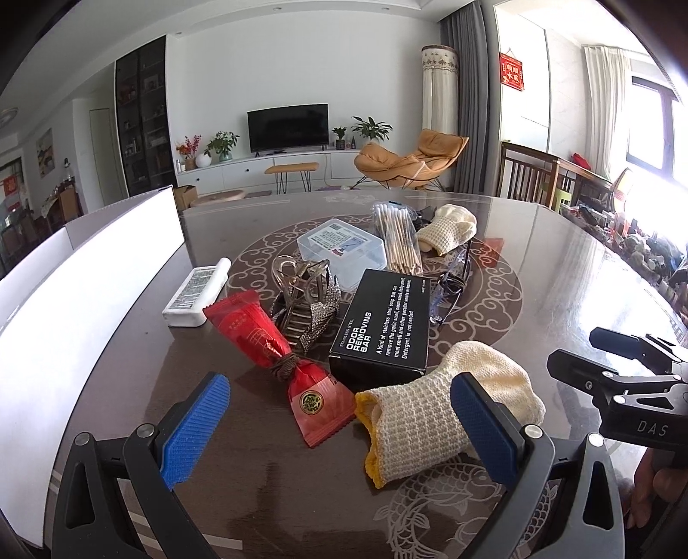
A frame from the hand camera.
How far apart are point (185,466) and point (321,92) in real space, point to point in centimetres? 307.1 cm
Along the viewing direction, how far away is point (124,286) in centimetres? 24.2 cm
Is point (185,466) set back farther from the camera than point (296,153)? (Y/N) N
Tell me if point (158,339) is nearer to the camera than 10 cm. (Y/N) N
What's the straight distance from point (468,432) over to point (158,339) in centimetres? 25.6 cm
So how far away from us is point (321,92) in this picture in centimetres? 217.0 cm
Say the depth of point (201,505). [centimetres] 10.3 cm
